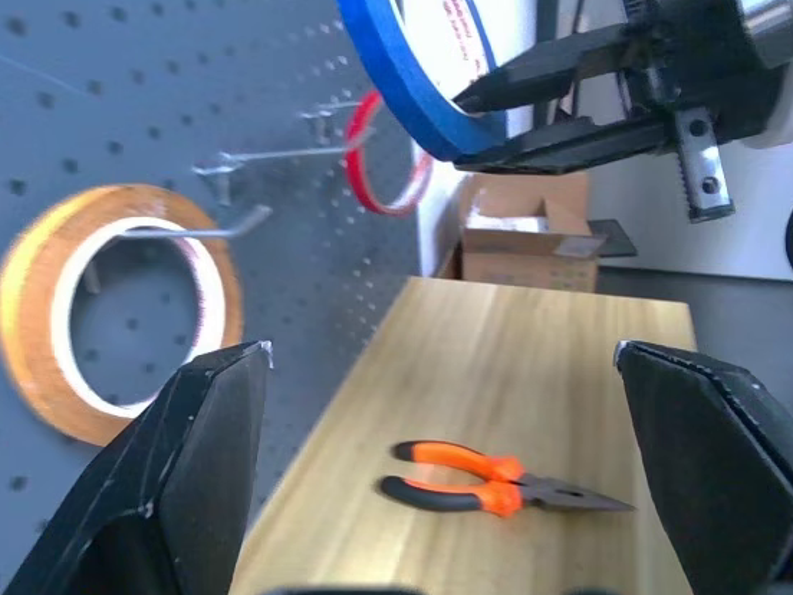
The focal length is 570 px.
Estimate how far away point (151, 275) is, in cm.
25.6
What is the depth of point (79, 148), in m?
0.219
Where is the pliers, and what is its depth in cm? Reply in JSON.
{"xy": [494, 489], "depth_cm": 36.8}
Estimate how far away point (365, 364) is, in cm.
51.3
